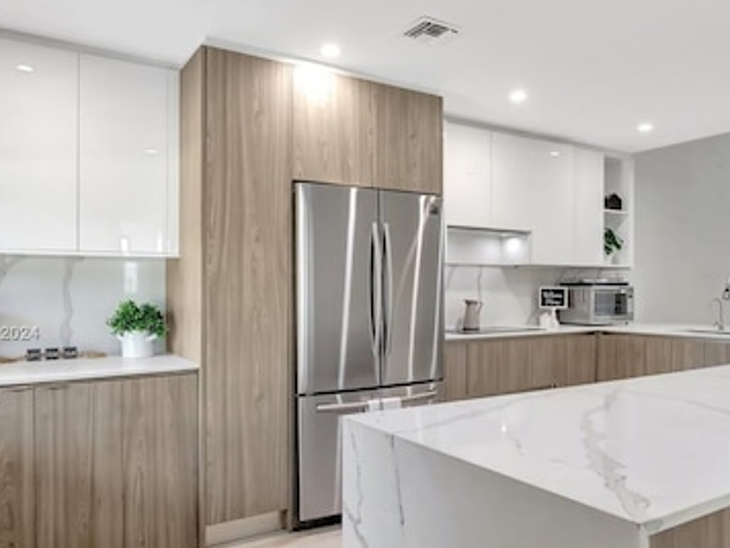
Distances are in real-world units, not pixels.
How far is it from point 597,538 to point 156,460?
2626 millimetres

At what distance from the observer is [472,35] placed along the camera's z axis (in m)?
3.19

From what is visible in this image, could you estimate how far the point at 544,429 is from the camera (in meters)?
1.31

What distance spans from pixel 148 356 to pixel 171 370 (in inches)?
20.1

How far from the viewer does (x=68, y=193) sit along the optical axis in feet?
10.8

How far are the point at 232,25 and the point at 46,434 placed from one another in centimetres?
197

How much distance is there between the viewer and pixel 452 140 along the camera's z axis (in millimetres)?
4501

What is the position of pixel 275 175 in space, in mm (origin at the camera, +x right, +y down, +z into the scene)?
(-440, -489, 3405)

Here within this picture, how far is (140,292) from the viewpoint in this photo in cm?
372

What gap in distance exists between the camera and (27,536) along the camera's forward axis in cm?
274

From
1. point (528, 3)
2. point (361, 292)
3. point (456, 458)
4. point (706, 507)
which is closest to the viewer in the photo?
point (706, 507)

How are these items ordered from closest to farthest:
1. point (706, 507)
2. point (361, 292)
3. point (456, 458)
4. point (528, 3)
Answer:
point (706, 507)
point (456, 458)
point (528, 3)
point (361, 292)

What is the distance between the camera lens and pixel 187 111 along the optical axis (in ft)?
11.4

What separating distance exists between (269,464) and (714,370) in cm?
216

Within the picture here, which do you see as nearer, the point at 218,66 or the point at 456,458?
the point at 456,458

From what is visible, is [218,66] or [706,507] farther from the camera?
[218,66]

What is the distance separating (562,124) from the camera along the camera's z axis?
187 inches

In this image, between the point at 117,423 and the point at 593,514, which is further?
the point at 117,423

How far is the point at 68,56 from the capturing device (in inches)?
132

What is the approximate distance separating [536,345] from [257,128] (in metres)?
2.41

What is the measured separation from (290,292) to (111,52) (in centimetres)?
145

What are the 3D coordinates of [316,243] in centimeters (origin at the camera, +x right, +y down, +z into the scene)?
(-24, -15, 342)

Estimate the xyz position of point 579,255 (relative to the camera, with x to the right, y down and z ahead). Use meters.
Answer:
(1.75, -0.15, 5.11)
